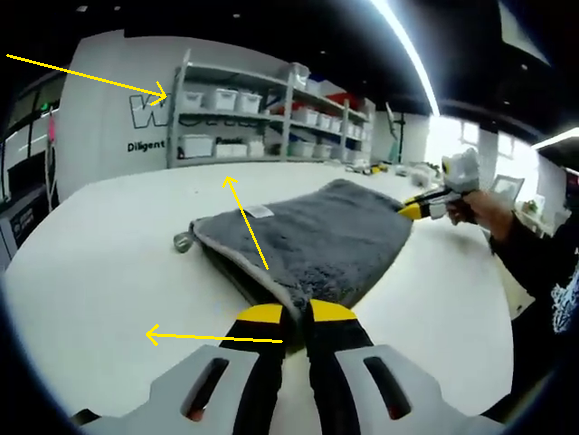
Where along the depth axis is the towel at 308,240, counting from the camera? I'd say 7.2 inches.
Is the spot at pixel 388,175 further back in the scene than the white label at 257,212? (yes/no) Yes
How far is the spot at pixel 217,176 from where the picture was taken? 24.5 inches or so.
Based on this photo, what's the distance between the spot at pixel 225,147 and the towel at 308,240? Looks like 96.9 inches.
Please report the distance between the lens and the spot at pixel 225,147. Looks like 89.8 inches.
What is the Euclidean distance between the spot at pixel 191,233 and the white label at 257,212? Roughly 3.3 inches in a straight line.
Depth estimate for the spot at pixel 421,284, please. About 6.2 inches.
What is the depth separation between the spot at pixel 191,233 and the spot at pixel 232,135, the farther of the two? Looks like 94.1 inches.
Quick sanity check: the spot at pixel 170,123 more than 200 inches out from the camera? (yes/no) No
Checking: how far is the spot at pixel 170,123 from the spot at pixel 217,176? Looks like 83.6 inches.
